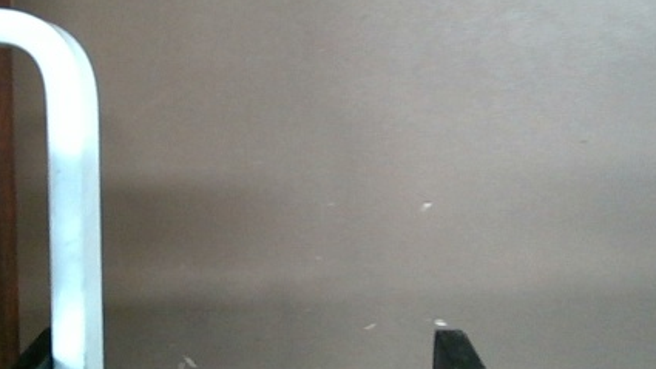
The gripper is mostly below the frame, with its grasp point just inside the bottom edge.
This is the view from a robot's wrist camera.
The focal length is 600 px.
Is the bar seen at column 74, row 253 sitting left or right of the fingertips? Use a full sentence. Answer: The bar seen at column 74, row 253 is positioned to the gripper's left.
